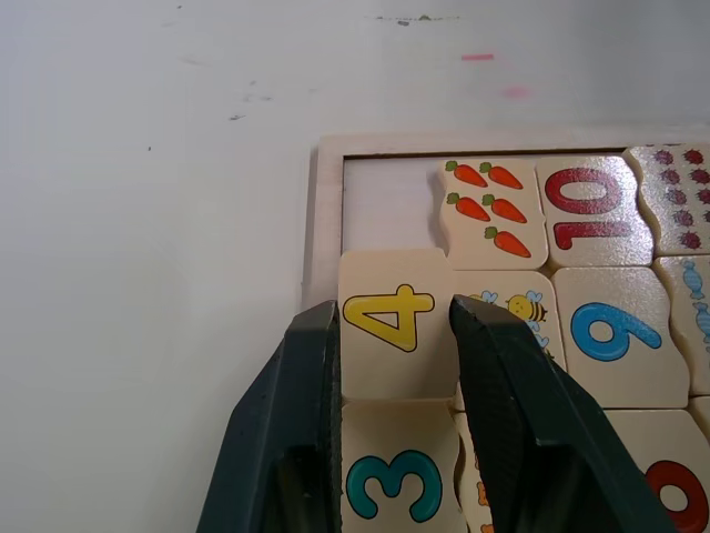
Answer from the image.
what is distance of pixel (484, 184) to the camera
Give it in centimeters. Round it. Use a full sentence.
The z-distance from the camera to pixel (484, 184) is 13 centimeters.
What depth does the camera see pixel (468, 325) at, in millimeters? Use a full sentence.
The depth of pixel (468, 325) is 88 millimeters.
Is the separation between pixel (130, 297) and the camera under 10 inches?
yes
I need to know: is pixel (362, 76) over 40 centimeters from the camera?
no
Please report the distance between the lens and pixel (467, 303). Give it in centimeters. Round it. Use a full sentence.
The depth of pixel (467, 303) is 9 centimeters.
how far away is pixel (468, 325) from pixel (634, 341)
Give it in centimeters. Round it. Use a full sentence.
In the real scene, pixel (634, 341) and pixel (468, 325) are separated by 5 centimeters, point to point.
